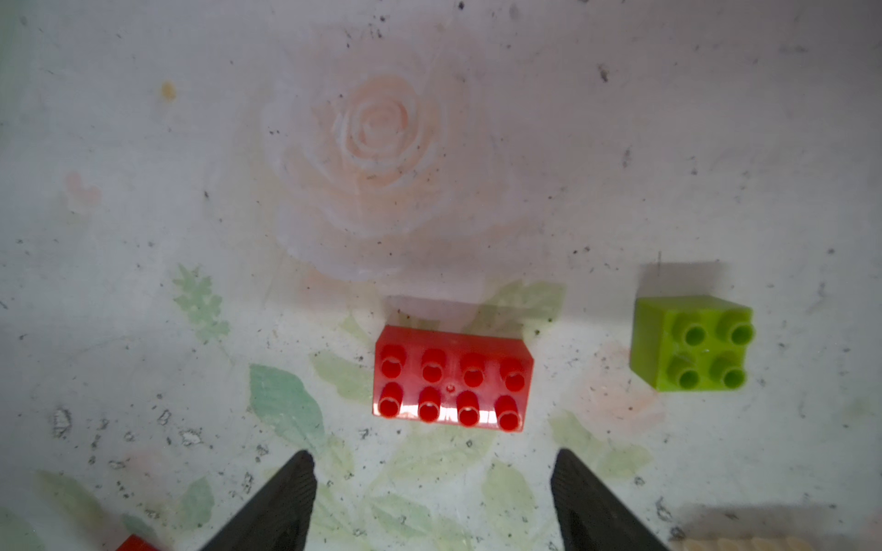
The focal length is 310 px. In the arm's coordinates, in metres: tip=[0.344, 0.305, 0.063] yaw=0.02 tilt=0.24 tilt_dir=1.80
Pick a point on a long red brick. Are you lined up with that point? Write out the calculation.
Long red brick: at (450, 379)
Going straight down, the gripper lands at: (439, 401)
Gap right in the image ≈ 0.004 m
Gap up in the image ≈ 0.008 m
Image right, in the arm's axes = (cos(yaw), sin(yaw)) = (cos(0.02), sin(0.02)) = (1.000, 0.020)
Image up, in the arm's axes = (-sin(yaw), cos(yaw)) = (-0.020, 1.000)
Move = gap right × image right + gap up × image up = 0.004 × (1.000, 0.020) + 0.008 × (-0.020, 1.000) = (0.004, 0.008) m
Target = tip + move = (0.344, 0.305) + (0.004, 0.008) = (0.348, 0.313) m
Distance to move = √(0.004² + 0.008²) = 0.009 m
Lined up (within 0.02 m)? 0.009 < 0.02, so yes
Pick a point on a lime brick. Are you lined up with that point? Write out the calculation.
Lime brick: at (692, 343)
Going straight down, the gripper lands at: (439, 401)
Gap right in the image ≈ 0.095 m
Gap up in the image ≈ 0.026 m
Image right, in the arm's axes = (cos(yaw), sin(yaw)) = (cos(0.02), sin(0.02)) = (1.000, 0.020)
Image up, in the arm's axes = (-sin(yaw), cos(yaw)) = (-0.020, 1.000)
Move = gap right × image right + gap up × image up = 0.095 × (1.000, 0.020) + 0.026 × (-0.020, 1.000) = (0.094, 0.028) m
Target = tip + move = (0.344, 0.305) + (0.094, 0.028) = (0.438, 0.333) m
Distance to move = √(0.094² + 0.028²) = 0.098 m
Lined up (within 0.02 m)? 0.098 ≥ 0.02, so no
